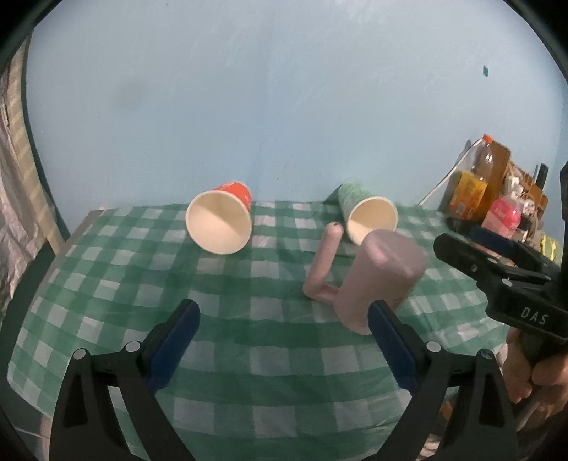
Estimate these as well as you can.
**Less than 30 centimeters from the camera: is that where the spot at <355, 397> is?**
Yes

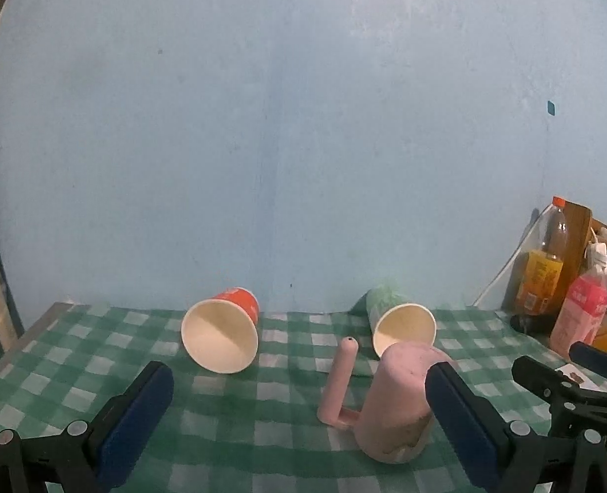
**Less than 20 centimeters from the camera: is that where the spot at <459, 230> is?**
No

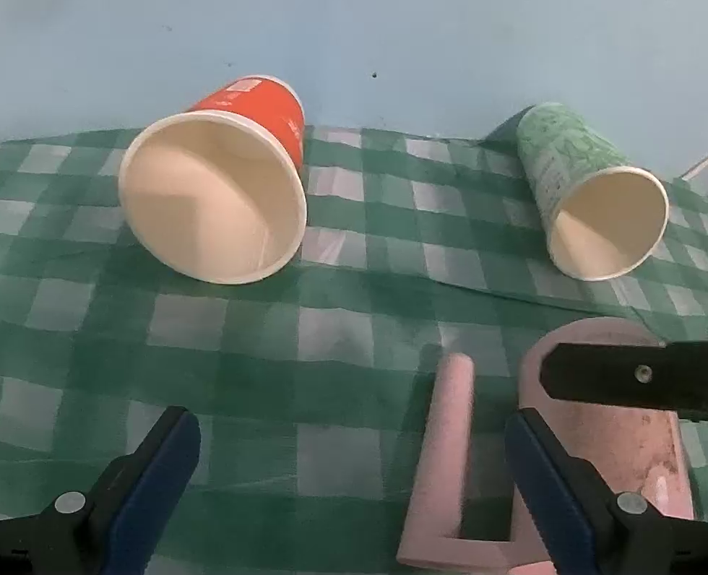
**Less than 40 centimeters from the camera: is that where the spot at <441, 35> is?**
Yes

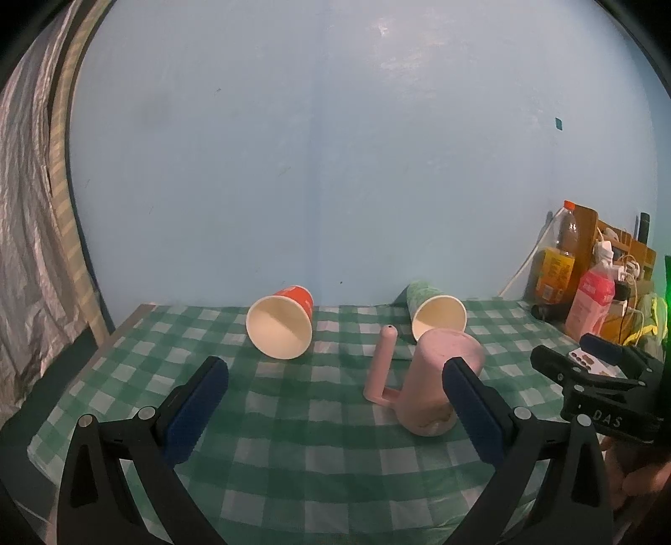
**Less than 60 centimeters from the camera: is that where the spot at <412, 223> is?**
Yes

